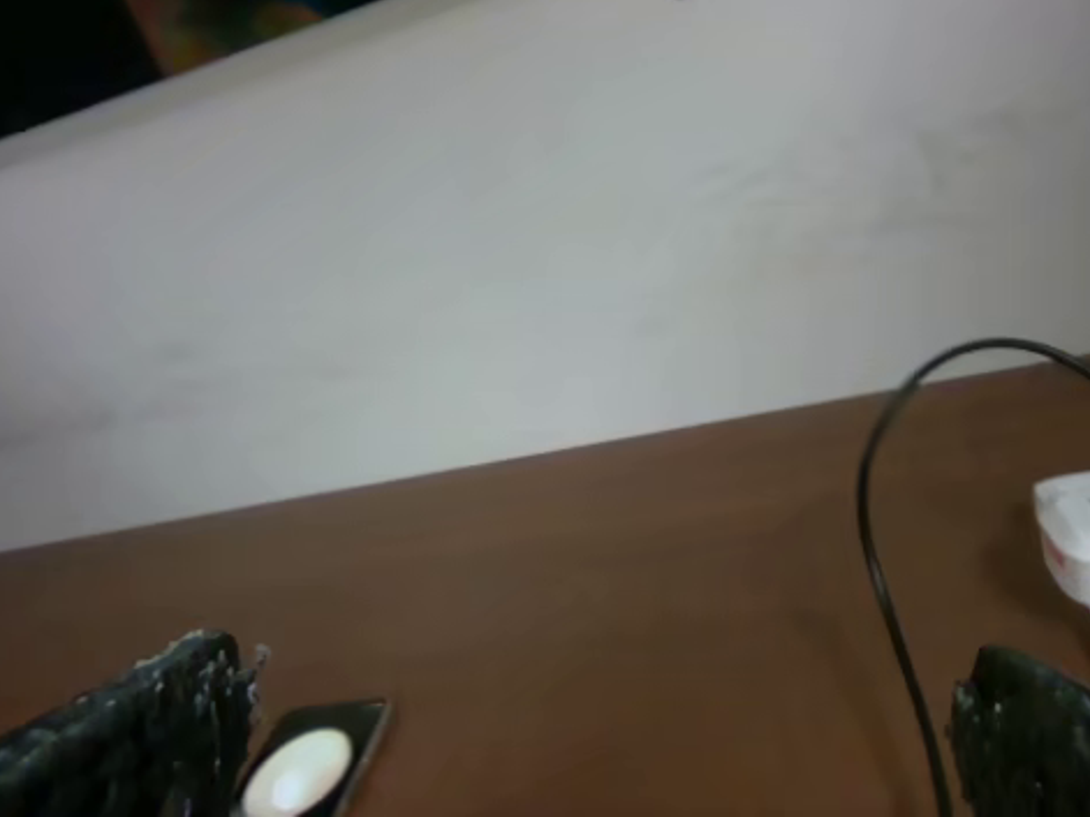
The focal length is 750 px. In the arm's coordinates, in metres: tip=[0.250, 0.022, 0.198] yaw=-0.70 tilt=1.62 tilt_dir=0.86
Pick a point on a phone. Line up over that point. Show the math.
Phone: at (302, 778)
Where the gripper would land: below the picture
Error right in the picture ≈ -0.224 m
Error up in the picture ≈ 0.205 m
Picture right, in the arm's axes = (cos(yaw), sin(yaw)) = (cos(-0.70), sin(-0.70)) = (0.765, -0.644)
Picture up, in the arm's axes = (-sin(yaw), cos(yaw)) = (0.644, 0.765)
Move = error right × picture right + error up × picture up = -0.224 × (0.765, -0.644) + 0.205 × (0.644, 0.765) = (-0.039, 0.301) m
Target = tip + move = (0.250, 0.022) + (-0.039, 0.301) = (0.211, 0.323) m
Distance to move = √((-0.039)² + 0.301²) = 0.304 m
Lined up to begin with (within 0.02 m)? 0.304 ≥ 0.02, so no
